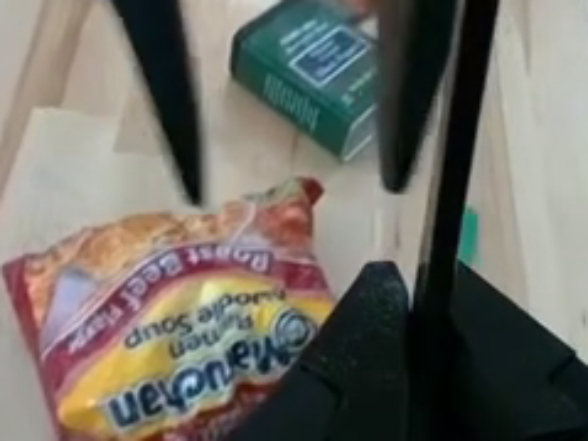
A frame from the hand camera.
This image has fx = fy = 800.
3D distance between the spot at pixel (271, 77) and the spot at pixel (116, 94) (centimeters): 8.1
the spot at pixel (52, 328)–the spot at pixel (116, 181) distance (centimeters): 9.3
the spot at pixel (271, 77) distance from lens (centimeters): 40.1
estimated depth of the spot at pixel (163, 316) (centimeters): 30.4
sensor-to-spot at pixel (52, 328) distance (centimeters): 31.2
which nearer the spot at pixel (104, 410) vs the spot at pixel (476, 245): spot at pixel (104, 410)
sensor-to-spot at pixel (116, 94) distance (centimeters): 41.0
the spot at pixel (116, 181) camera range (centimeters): 38.2
